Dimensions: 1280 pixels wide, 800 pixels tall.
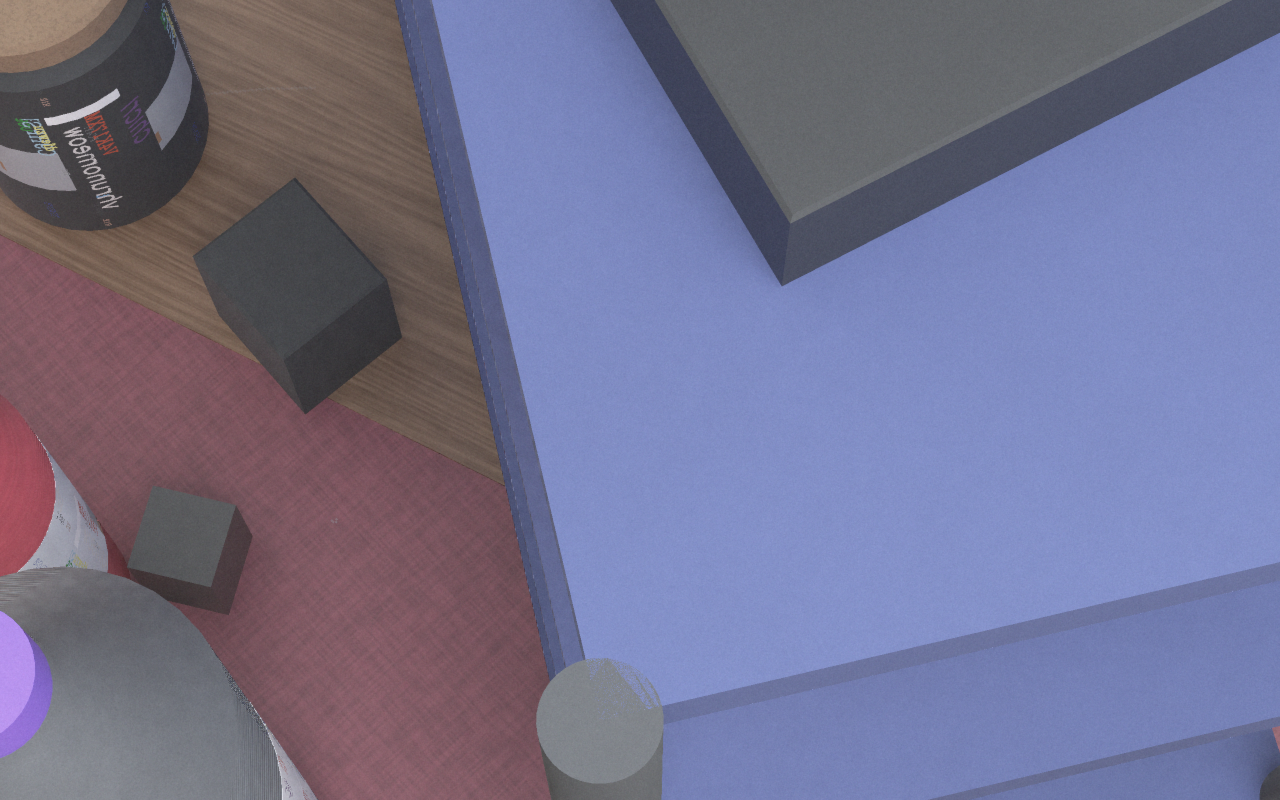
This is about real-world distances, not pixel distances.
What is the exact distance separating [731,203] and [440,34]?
0.175ft

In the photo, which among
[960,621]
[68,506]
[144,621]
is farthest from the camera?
[68,506]

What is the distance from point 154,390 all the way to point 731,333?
0.517 metres

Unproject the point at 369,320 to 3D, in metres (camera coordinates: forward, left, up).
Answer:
(0.835, 0.089, 0.026)

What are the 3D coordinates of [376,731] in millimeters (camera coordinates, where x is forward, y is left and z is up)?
(828, 86, -108)

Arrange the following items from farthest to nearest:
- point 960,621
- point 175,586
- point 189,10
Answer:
1. point 189,10
2. point 175,586
3. point 960,621

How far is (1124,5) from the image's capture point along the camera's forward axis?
0.370 metres

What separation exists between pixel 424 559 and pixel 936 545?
49.0 cm

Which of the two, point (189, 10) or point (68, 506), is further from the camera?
point (189, 10)

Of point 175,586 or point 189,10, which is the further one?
point 189,10

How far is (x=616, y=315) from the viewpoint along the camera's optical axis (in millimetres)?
382

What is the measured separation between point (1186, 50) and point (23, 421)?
0.425m

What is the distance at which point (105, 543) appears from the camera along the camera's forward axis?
806 mm

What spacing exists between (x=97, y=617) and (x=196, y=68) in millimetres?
373

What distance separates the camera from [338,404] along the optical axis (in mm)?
864

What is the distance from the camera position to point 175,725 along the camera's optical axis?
1.879 feet

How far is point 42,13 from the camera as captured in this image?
761 mm

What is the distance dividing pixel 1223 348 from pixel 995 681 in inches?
5.92

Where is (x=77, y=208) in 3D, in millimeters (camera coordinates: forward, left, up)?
(859, 190, 65)

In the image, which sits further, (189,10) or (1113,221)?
(189,10)

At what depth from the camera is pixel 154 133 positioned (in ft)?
2.746

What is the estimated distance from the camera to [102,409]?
2.835ft

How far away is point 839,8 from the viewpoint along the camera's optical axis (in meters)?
0.370
